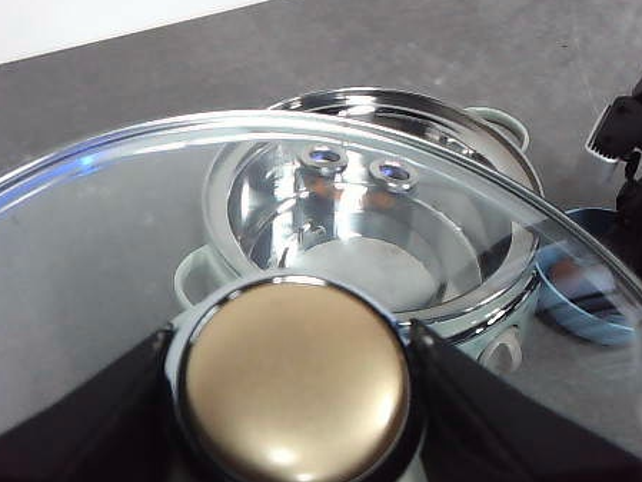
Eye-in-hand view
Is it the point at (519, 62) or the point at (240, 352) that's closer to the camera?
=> the point at (240, 352)
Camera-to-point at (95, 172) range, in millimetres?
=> roughly 204 millimeters
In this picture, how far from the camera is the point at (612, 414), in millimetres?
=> roughly 480 millimeters
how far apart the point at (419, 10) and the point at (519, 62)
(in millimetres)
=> roughly 166 millimeters
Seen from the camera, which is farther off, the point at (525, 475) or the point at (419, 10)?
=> the point at (419, 10)
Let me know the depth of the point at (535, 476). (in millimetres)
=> roughly 78 millimeters
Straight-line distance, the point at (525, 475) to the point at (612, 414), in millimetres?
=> roughly 451 millimeters
